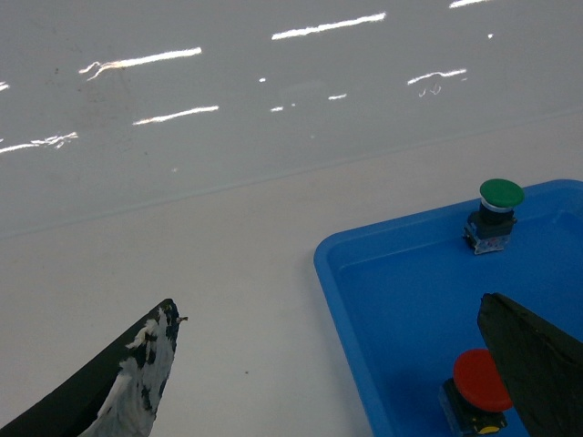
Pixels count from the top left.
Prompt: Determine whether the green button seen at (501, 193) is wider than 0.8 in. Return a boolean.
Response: True

